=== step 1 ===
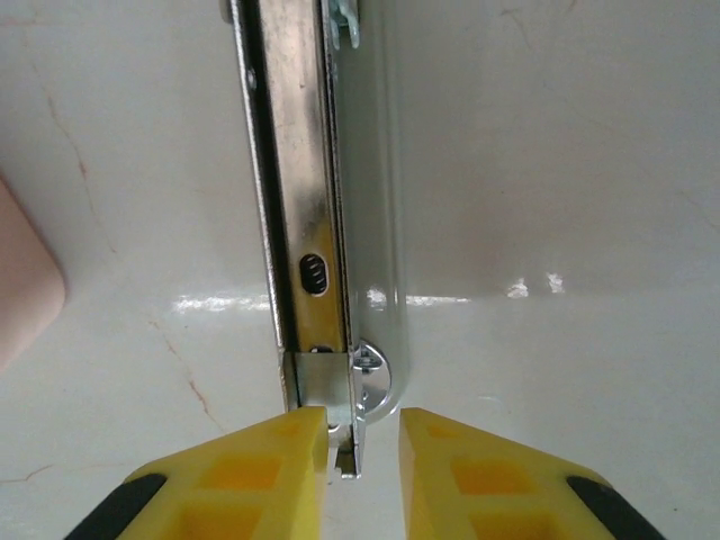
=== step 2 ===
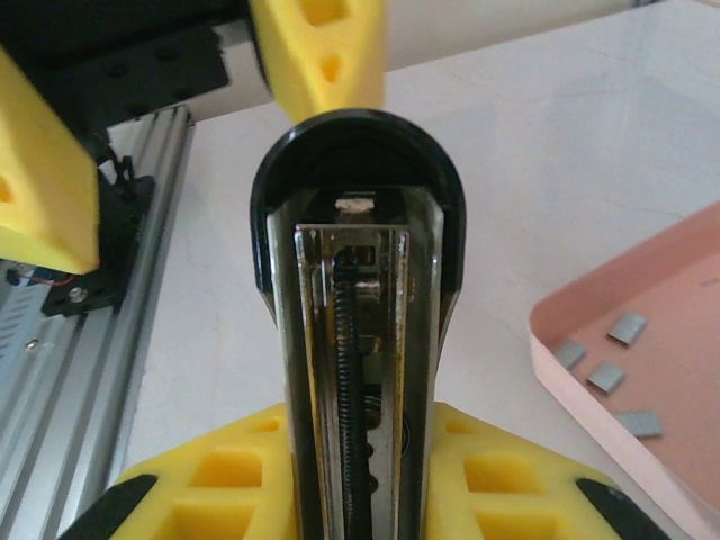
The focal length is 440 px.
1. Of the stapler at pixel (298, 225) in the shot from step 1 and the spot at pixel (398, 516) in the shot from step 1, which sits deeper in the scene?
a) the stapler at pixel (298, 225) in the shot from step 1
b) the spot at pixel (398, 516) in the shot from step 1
b
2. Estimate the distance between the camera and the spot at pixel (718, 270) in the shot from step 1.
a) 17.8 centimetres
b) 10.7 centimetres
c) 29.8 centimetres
b
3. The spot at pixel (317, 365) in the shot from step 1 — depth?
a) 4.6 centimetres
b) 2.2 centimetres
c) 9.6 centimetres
c
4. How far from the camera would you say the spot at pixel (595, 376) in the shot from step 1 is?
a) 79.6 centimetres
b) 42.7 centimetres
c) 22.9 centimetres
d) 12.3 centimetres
d
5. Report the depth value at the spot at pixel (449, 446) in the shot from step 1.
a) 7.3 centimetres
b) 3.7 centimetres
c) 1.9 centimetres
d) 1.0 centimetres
a
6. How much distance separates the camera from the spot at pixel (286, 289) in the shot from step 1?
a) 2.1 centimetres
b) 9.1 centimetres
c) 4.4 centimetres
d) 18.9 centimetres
b
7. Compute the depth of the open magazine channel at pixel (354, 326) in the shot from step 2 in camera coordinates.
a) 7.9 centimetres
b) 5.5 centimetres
b
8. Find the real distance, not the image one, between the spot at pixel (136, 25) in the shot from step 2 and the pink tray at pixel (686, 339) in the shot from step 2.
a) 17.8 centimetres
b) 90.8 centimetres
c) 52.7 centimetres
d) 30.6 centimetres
d
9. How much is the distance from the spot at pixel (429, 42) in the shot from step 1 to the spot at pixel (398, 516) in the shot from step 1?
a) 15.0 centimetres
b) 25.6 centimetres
a
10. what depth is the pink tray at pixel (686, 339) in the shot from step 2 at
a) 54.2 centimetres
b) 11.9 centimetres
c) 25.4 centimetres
c
